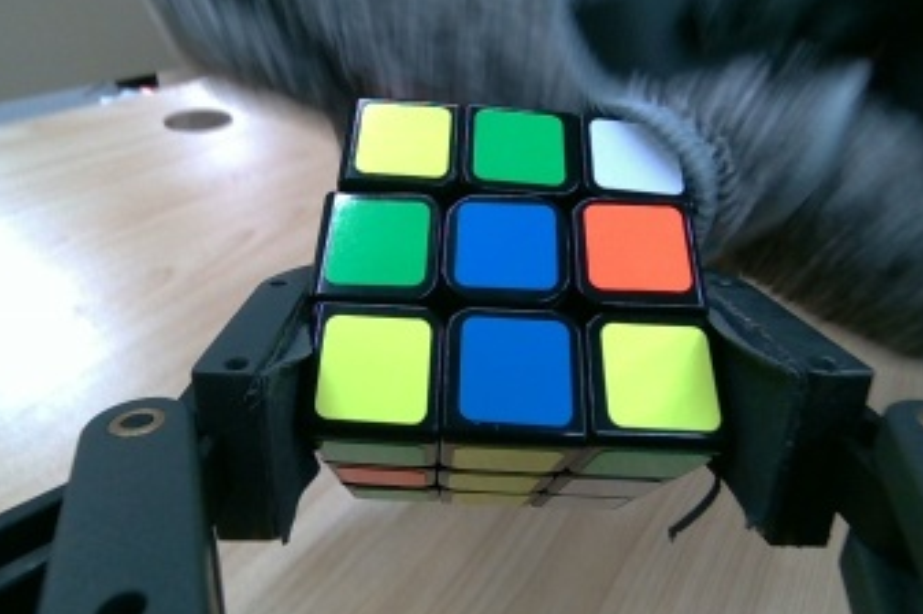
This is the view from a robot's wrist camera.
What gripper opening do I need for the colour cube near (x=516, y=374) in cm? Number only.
5.7
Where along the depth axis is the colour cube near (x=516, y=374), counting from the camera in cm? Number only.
8.1
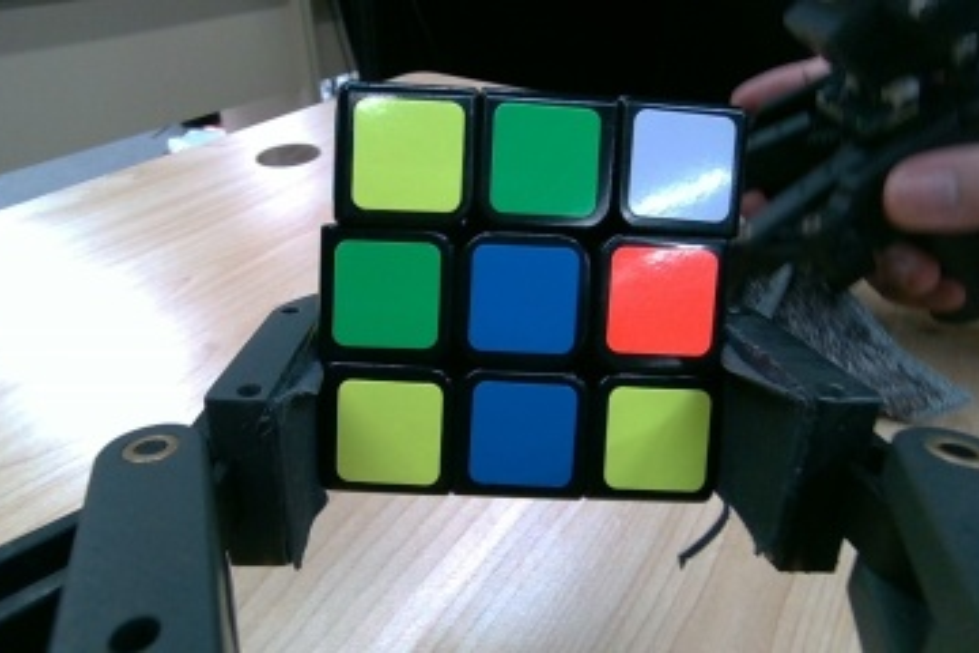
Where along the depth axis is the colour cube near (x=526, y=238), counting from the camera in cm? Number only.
8.3
